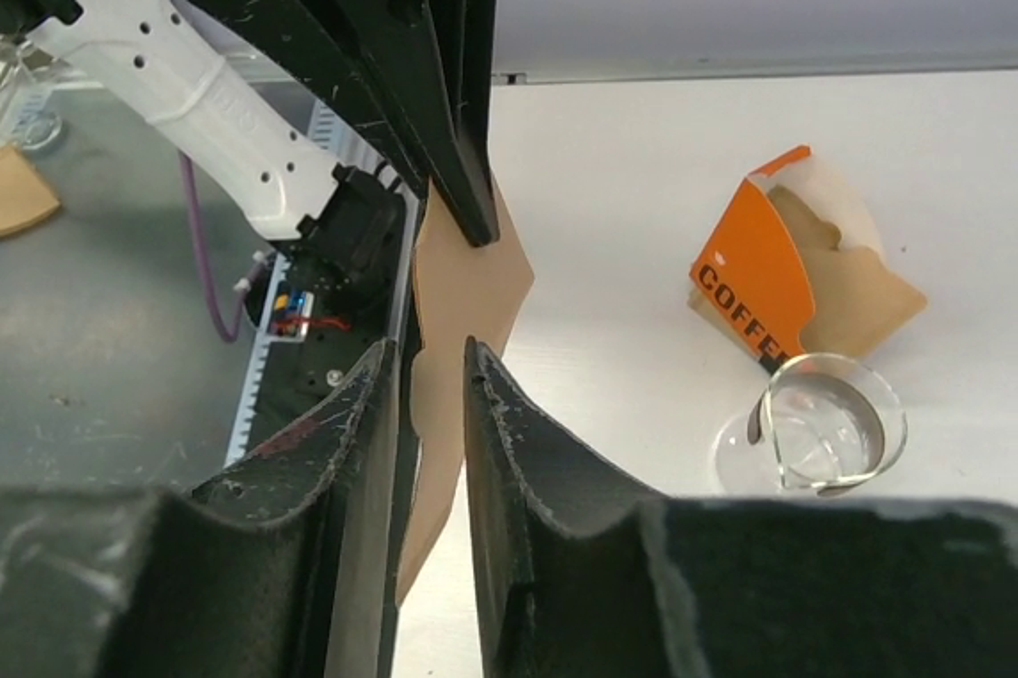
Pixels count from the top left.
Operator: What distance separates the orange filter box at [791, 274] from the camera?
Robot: Approximately 0.458 meters.
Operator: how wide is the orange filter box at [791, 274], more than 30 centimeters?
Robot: Nope.
